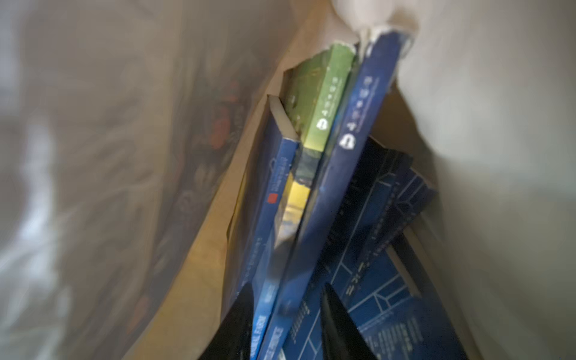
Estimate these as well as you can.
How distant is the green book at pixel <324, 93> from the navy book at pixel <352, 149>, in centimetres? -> It's about 2.1 cm.
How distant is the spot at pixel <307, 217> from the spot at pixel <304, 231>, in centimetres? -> It's about 0.6 cm.
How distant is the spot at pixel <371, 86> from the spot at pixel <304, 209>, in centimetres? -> It's about 4.8 cm.
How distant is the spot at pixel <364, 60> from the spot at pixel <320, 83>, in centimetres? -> It's about 1.5 cm.
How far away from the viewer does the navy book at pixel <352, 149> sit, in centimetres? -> The camera is 7.3 cm from the navy book at pixel <352, 149>.
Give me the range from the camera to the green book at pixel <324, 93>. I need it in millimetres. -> Roughly 71 mm.
